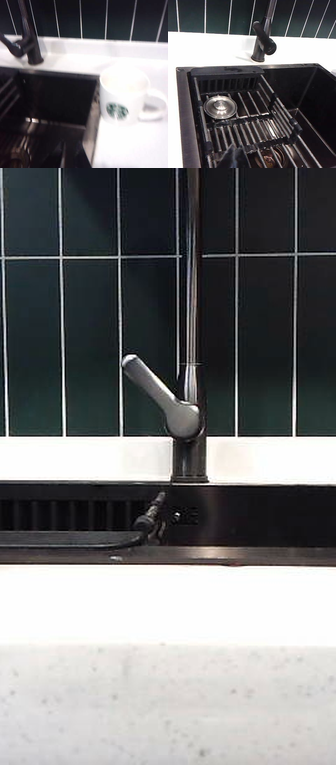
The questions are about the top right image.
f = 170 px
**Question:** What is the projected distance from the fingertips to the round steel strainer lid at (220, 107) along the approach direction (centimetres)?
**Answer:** 27.9 cm

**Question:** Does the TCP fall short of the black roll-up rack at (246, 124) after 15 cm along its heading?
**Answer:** yes

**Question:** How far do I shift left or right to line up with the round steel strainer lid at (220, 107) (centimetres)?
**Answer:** left by 7.8 cm

